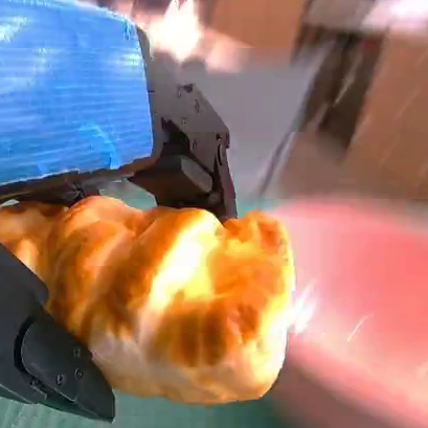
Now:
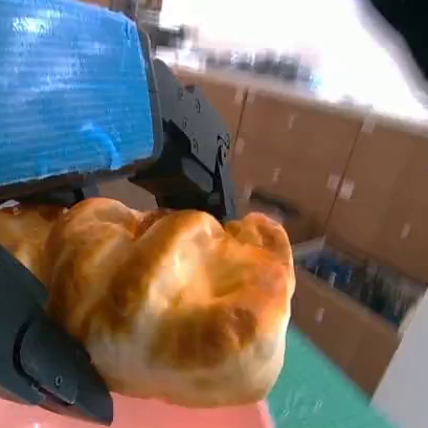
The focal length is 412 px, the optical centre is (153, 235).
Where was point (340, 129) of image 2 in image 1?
out of view
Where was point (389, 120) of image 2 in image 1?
out of view
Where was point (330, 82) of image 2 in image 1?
out of view
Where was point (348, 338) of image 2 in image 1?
out of view
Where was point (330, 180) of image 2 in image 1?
out of view
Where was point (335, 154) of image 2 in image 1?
out of view
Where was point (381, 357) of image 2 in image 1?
out of view
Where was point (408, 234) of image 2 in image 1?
out of view
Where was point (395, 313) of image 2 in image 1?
out of view
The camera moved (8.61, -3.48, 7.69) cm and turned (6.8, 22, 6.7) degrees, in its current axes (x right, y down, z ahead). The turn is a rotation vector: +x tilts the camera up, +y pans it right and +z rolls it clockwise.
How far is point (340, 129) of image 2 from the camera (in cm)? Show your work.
Match in image 1: out of view, so can't triangulate
Depth ≈ 169.6 cm
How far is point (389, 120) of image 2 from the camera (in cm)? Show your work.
Match in image 1: out of view, so can't triangulate
Depth ≈ 158.3 cm
